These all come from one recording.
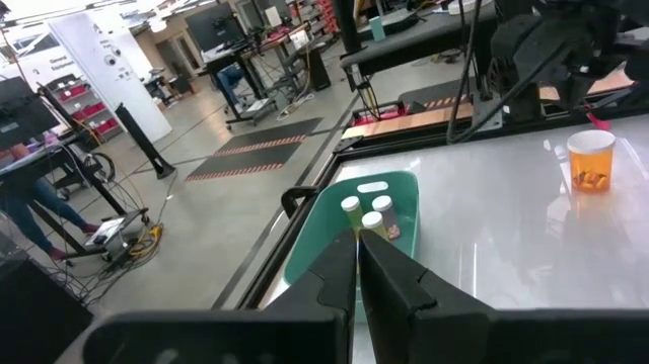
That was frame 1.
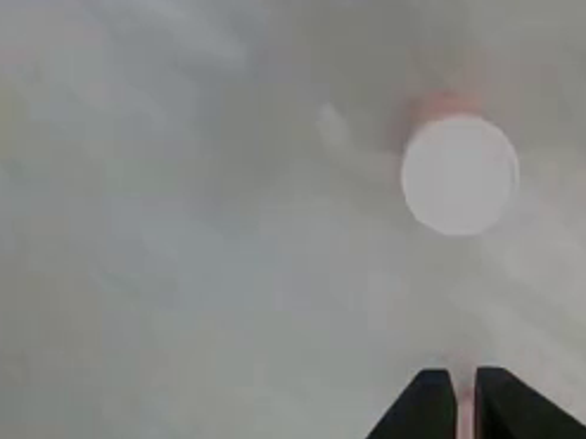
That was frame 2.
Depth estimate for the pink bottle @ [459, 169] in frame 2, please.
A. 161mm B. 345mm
A

